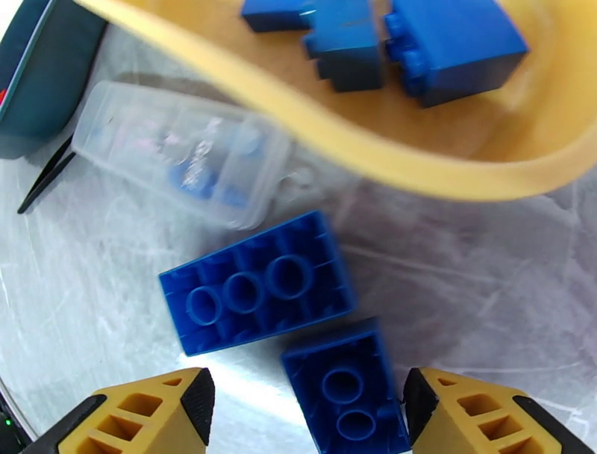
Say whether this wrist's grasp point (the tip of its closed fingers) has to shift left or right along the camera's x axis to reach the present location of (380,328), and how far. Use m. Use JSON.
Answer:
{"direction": "right", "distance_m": 0.025}

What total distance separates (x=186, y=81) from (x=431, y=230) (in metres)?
0.128

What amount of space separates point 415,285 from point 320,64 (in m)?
0.082

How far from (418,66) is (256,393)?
0.135 metres

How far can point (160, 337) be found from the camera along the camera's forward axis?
130mm

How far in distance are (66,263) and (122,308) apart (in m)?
0.061

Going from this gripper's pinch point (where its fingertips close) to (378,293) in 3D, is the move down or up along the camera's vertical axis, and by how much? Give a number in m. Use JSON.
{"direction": "up", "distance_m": 0.026}

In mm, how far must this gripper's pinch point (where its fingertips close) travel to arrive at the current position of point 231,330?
33

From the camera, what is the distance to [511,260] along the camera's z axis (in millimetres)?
97

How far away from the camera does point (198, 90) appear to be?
0.130 meters

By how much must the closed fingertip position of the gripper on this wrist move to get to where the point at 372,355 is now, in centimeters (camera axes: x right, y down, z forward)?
(1.8, -1.0, 0.1)

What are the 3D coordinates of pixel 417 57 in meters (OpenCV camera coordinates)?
(0.033, -0.051, 0.079)

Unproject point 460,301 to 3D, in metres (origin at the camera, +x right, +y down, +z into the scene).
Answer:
(0.055, 0.026, 0.102)

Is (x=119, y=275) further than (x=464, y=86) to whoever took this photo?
Yes

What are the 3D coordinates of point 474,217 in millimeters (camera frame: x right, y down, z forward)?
(60, -4, 102)

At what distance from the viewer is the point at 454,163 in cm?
4.4

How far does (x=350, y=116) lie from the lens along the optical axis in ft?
0.362

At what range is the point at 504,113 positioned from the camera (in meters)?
0.096

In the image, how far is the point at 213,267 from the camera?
10.4 centimetres

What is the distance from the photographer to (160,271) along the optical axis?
13.1 centimetres

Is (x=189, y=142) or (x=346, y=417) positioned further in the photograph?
(x=189, y=142)

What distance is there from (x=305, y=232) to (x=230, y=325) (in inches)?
1.59

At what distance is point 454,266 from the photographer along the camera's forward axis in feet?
0.337

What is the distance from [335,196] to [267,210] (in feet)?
0.086

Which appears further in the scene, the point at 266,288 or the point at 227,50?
the point at 227,50
